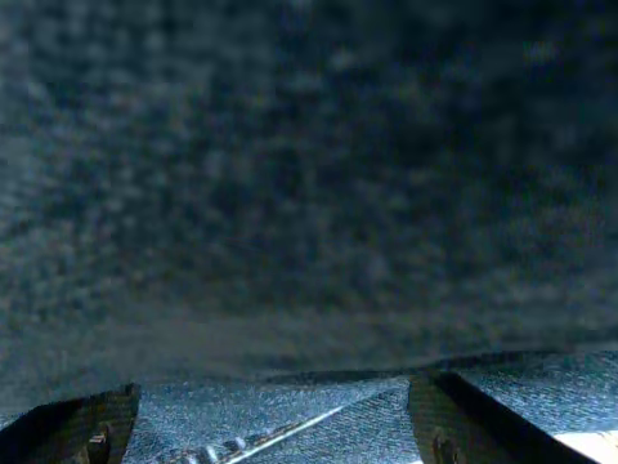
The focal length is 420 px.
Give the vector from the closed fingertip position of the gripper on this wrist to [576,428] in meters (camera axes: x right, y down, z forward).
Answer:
(0.068, 0.009, 0.004)

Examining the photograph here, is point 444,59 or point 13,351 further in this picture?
point 13,351

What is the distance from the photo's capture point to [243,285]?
62 millimetres

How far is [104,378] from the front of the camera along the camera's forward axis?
0.08 m

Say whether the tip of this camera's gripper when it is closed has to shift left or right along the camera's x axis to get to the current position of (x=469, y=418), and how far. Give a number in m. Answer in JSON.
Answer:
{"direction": "right", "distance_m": 0.035}

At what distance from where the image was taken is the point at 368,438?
107 millimetres

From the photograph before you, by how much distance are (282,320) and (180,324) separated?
17mm

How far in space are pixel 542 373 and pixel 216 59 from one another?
0.284ft

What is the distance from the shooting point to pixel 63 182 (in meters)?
0.05

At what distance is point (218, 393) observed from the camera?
0.10m

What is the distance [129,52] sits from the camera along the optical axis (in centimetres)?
4.2

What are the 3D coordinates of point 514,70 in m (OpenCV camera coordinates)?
(0.021, -0.016, 0.044)

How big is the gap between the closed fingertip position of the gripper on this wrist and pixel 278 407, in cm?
0.9

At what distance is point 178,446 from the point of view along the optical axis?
11.3 cm

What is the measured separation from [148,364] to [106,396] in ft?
0.04

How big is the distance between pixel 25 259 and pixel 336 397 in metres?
0.07

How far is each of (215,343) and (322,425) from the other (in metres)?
0.05

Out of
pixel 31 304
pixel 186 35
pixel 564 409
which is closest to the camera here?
pixel 186 35

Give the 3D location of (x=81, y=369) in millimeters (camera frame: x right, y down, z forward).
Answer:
(-42, 26, 74)

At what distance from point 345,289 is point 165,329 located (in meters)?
0.03

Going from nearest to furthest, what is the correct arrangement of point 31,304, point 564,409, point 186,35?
point 186,35 → point 31,304 → point 564,409

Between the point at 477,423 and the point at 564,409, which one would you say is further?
the point at 564,409

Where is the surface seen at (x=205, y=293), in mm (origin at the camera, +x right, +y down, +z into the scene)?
(-16, 9, 63)

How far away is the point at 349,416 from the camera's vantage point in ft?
0.34

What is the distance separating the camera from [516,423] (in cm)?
6.7

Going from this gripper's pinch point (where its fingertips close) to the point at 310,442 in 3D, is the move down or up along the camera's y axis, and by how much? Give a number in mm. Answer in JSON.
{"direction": "down", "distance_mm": 21}
